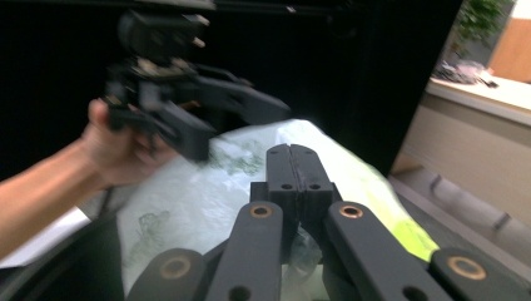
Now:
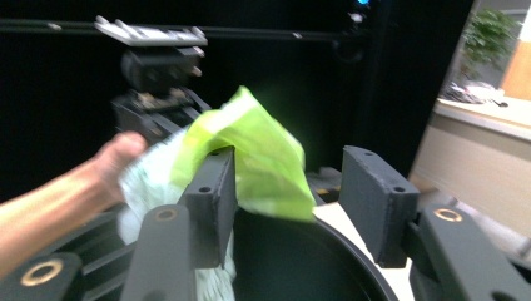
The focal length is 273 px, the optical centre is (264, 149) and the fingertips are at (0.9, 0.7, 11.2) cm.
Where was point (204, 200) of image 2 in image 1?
[259, 237]
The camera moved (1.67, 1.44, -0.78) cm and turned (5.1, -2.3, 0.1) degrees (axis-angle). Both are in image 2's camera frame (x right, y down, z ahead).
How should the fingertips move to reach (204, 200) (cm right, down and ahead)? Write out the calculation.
In image 1: (259, 237)
Lens distortion: small
With the camera's turn undone = (259, 237) rotated by (-5.1, 2.3, -0.1) degrees = (270, 265)
Disparity in x = 270 − 204 = 66 px
Pixels from centre = 270 − 264 = 6 px
Depth = (focal length × move right − pixels from centre × move ahead) ÷ disparity = (273 × 1.67 − 6 × (-0.78)) ÷ 66 = (455.91 − (-4.68)) ÷ 66 = 460.59 ÷ 66 = 7.0 cm
Right of the camera = (x − centre x) × depth ÷ focal length = (204 − 264) × 7.0 ÷ 273 = -1.5 cm
Down from the camera = (y − centre y) × depth ÷ focal length = (200 − 149) × 7.0 ÷ 273 = 1.3 cm
From the fingertips = (right, down, depth) − fingertips = (-1.5, 1.3, 7.0) − (0.9, 0.7, 11.2) = (-2.4, 0.6, -4.2) cm
Between the fingers? maybe
